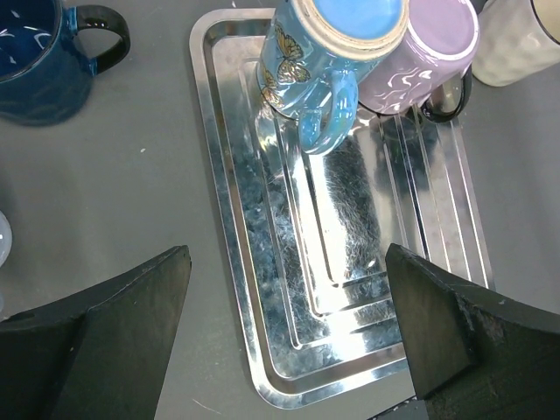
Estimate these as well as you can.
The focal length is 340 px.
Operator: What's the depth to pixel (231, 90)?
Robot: 30.3cm.
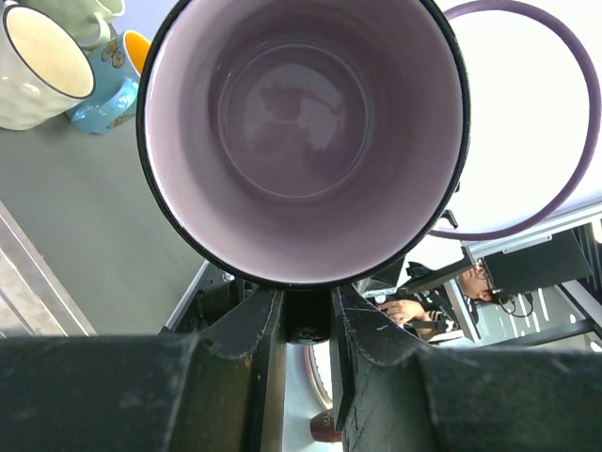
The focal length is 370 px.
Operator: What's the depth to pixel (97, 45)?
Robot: 43.7cm.
